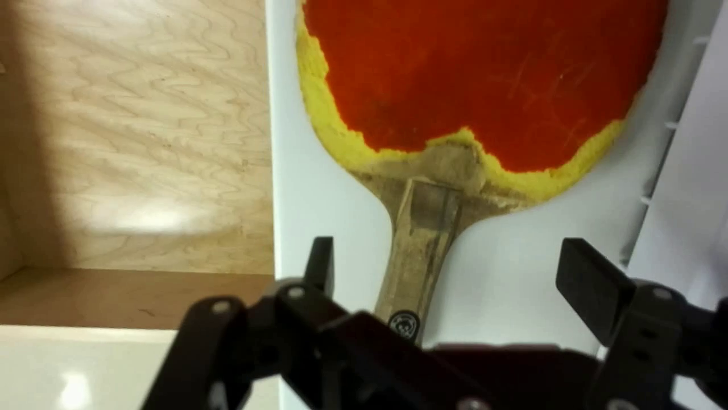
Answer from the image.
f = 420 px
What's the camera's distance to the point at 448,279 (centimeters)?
22.4 centimeters
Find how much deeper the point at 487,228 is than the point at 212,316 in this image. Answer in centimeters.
11.0 centimeters
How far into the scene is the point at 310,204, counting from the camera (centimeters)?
20.0 centimeters
